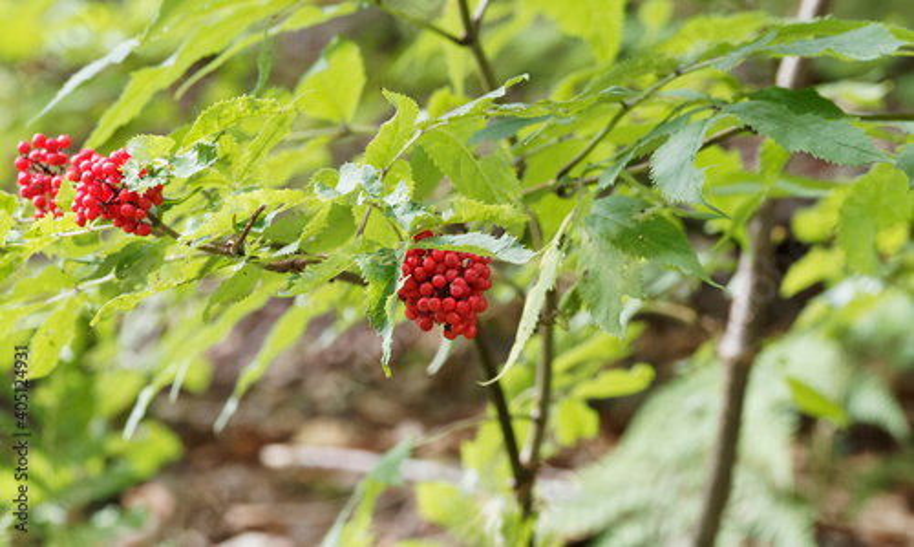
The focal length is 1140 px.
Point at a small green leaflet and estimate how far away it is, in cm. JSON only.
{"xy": [821, 44], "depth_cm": 43.5}
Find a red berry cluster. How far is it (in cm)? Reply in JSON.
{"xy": [445, 288], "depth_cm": 42.0}
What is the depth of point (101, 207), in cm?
41.7
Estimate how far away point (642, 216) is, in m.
0.454
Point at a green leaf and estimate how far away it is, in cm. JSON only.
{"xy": [534, 299], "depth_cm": 40.8}
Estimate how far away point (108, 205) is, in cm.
41.8
